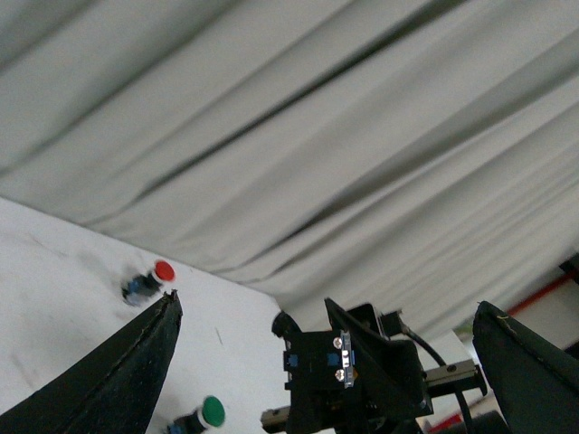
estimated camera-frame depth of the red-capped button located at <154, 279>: 53.7 cm.
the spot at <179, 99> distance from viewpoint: 41.7 cm.
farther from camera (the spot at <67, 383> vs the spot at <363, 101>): The spot at <363, 101>.
